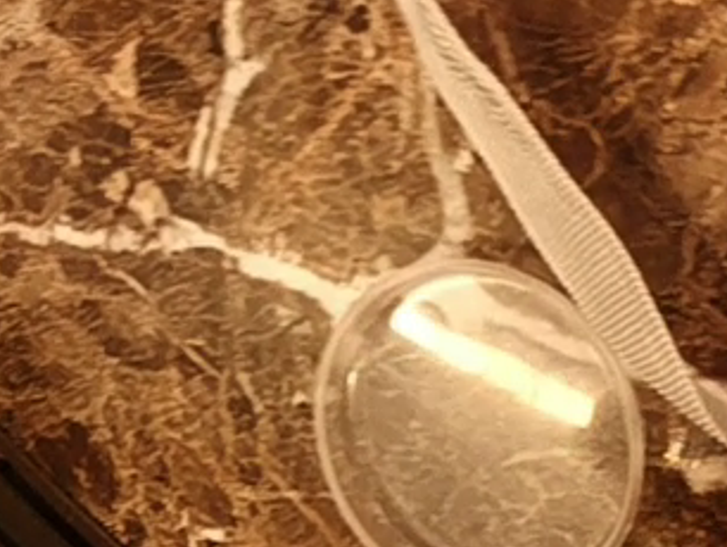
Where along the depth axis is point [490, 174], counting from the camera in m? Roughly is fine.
0.14
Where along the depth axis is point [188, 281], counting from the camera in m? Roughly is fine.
0.19
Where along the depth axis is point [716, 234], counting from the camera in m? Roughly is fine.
0.12
